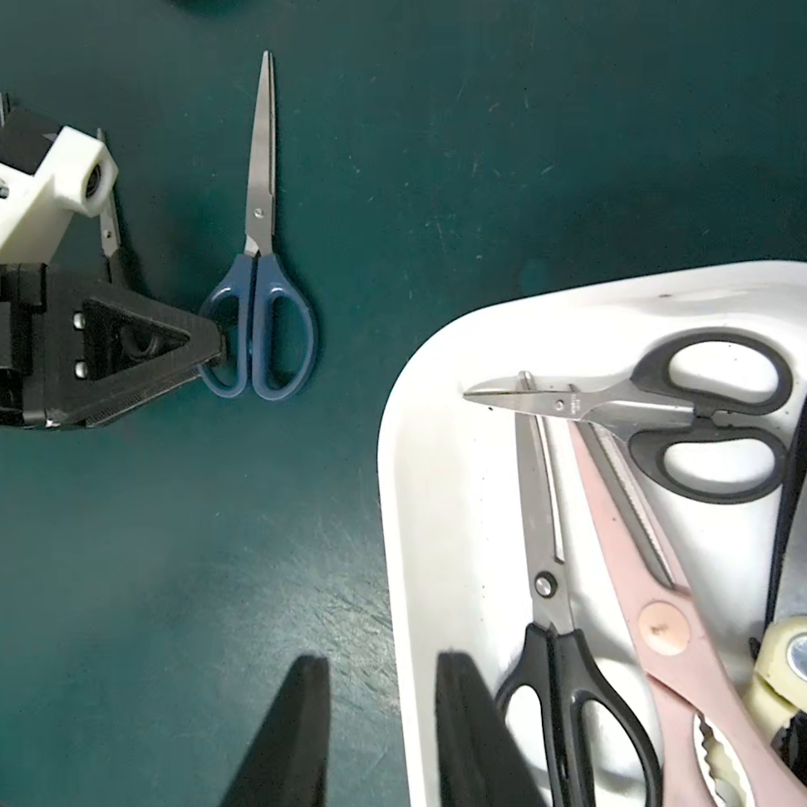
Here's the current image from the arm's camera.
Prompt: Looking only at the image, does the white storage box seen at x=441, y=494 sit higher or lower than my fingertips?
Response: Higher

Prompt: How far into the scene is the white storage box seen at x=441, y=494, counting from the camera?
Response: 234 mm

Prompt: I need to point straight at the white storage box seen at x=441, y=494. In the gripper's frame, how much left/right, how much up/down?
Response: Right 34 mm, down 56 mm

